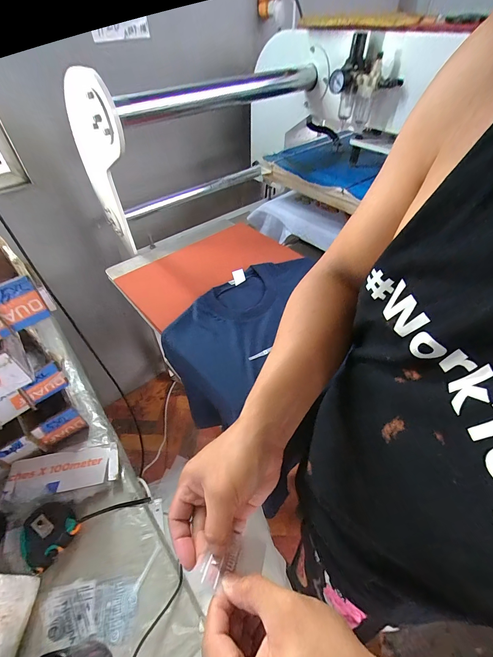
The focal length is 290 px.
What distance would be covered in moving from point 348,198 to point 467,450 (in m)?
0.697

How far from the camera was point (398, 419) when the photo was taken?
0.248m

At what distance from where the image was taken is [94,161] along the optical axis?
68.9 cm

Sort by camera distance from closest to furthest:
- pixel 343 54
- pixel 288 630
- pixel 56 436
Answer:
1. pixel 288 630
2. pixel 56 436
3. pixel 343 54

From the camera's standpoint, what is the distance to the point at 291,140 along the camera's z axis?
95.7 cm

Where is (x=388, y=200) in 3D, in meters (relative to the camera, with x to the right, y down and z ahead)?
(0.122, -0.110, 0.258)

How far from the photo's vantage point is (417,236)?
0.208m

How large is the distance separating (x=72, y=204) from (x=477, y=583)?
1.081 m

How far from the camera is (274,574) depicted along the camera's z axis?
2.040 feet

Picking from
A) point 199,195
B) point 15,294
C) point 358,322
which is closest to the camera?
point 358,322

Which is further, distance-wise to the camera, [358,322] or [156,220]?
[156,220]

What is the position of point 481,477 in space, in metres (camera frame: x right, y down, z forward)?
(0.141, 0.090, 0.173)

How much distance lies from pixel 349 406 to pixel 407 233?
0.646 ft

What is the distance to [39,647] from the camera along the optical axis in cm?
35.8

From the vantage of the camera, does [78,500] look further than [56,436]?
No

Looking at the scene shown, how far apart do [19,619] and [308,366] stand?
50.9cm

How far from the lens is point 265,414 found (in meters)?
0.272

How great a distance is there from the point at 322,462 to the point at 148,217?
0.805 m

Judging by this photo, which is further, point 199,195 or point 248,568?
point 199,195

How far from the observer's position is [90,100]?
1.687 feet

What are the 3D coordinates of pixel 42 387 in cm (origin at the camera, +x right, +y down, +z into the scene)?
(-36.4, 10.6, 50.2)

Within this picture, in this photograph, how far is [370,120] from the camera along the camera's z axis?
2.314 feet

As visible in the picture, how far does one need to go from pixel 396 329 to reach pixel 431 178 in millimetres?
113
